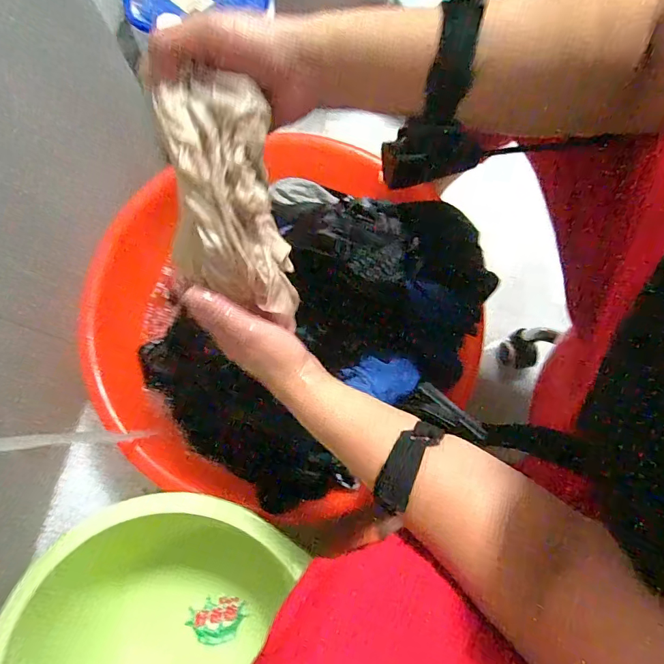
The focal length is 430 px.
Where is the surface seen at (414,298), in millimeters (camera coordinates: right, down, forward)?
(104, -42, 540)

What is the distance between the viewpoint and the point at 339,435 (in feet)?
1.041

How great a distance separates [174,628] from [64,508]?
0.784ft

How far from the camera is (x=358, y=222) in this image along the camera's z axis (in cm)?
55.6

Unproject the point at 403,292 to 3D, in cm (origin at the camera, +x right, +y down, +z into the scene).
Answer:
(9.0, -5.0, 54.0)

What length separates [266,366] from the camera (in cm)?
34.0

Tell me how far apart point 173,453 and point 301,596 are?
305 mm

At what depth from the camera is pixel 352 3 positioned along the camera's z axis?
2.744 feet

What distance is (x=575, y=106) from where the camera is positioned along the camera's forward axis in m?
0.294

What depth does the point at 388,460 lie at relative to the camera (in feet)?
0.977

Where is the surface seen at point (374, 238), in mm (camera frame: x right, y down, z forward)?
(55, -122, 554)

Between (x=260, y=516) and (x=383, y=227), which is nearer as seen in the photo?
(x=260, y=516)

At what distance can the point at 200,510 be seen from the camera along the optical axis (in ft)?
1.564

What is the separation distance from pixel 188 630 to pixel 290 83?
68.3cm

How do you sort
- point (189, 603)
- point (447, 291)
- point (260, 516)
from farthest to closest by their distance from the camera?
point (189, 603)
point (447, 291)
point (260, 516)

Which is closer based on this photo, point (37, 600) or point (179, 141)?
point (179, 141)

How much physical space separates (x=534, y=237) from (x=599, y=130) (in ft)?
1.460

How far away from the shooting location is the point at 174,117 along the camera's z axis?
0.912 feet

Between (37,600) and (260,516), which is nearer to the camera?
(260,516)

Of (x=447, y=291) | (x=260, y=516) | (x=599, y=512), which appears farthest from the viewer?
(x=447, y=291)

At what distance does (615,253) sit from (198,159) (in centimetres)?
38.5

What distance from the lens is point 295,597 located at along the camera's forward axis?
10.98 inches

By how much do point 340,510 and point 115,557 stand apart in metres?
0.365
